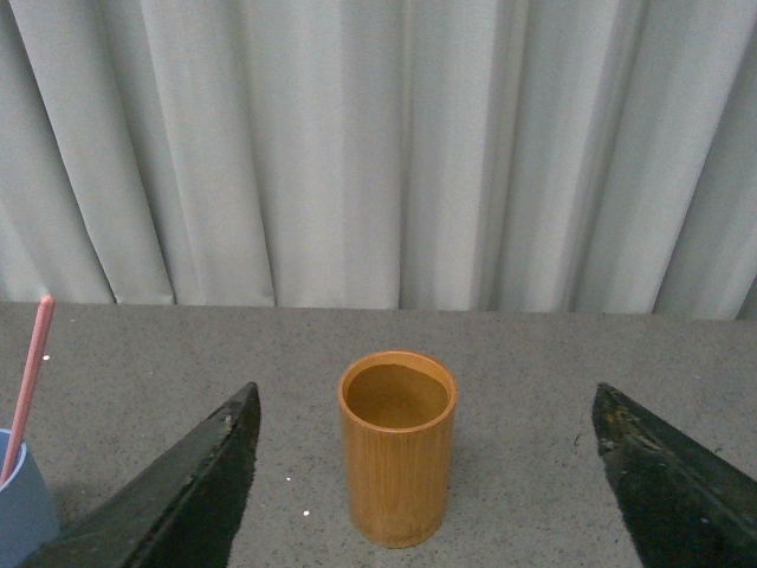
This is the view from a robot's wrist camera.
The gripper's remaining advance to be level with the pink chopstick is 7.2 in.
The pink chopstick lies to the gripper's left.
